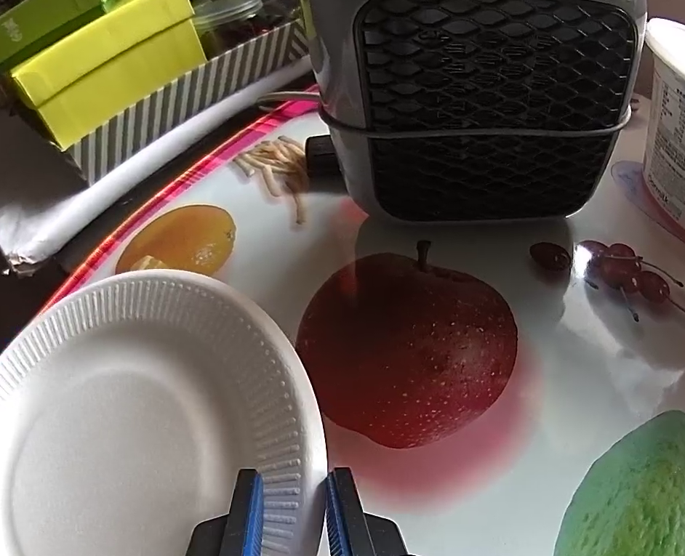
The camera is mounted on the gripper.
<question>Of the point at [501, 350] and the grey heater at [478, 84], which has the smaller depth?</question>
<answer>the grey heater at [478, 84]</answer>
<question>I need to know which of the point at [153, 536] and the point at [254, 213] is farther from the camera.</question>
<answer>the point at [254, 213]</answer>
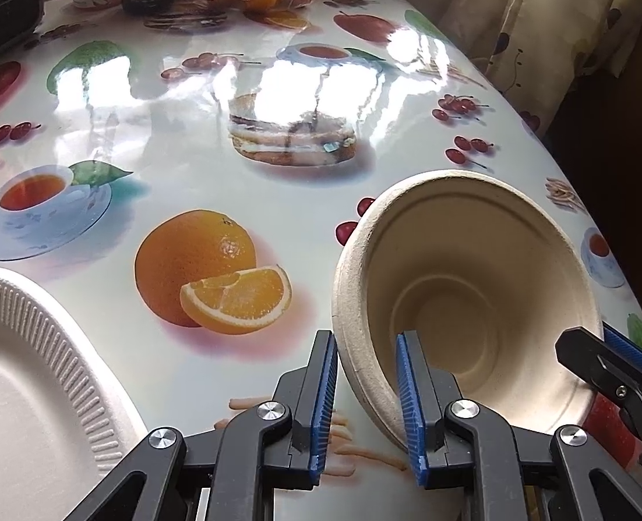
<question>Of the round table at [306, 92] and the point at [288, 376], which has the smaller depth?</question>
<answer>the point at [288, 376]</answer>
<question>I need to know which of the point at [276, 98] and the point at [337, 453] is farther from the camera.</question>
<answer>the point at [276, 98]</answer>
